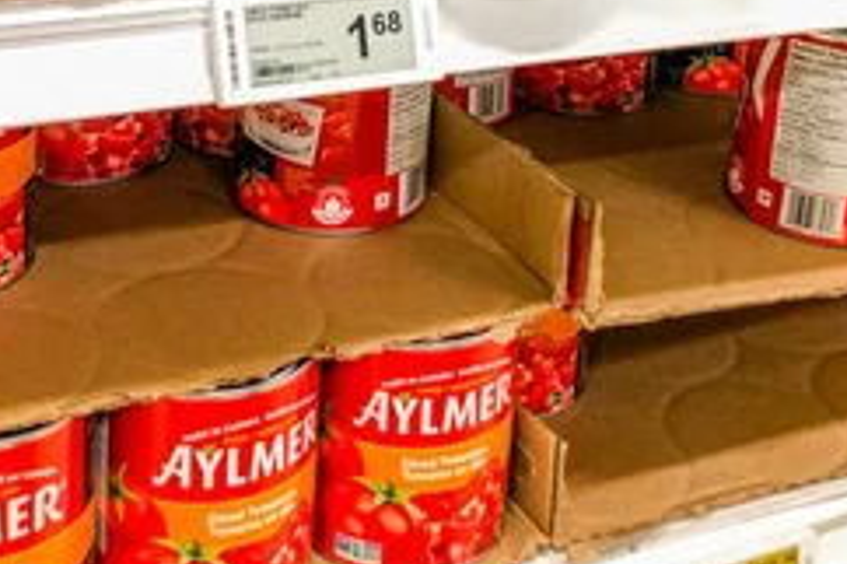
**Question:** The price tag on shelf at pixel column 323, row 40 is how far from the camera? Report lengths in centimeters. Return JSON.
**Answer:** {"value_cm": 87.6}

